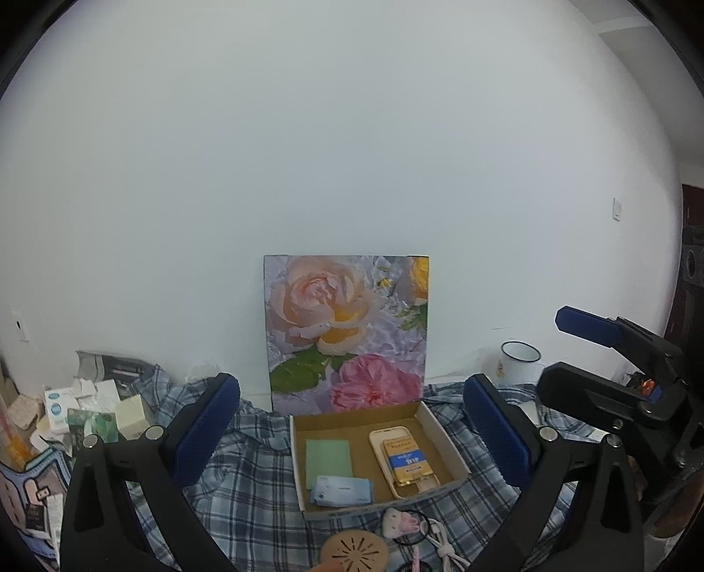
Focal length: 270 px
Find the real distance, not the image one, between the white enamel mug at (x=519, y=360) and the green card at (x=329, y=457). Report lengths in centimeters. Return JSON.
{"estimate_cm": 43.6}
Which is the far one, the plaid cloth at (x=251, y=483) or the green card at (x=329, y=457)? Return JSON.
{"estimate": "green card"}
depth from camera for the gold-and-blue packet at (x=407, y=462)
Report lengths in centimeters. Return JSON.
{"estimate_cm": 34.2}
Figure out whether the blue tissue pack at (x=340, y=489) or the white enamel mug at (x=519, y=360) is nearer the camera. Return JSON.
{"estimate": "blue tissue pack"}
